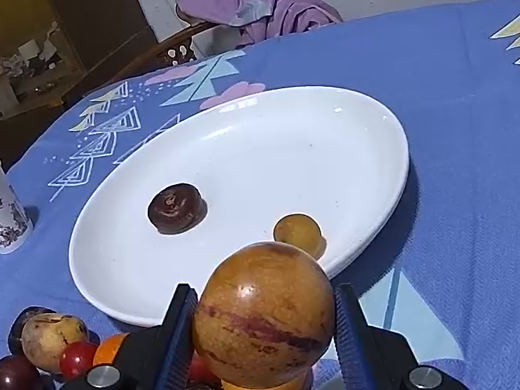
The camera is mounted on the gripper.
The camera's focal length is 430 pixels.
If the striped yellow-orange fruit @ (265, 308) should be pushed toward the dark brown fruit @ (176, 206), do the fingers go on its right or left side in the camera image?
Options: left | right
right
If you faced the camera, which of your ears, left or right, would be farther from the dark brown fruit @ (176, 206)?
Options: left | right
left
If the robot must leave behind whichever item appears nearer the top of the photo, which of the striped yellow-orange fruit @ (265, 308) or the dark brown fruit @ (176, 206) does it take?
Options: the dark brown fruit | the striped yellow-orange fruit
the striped yellow-orange fruit
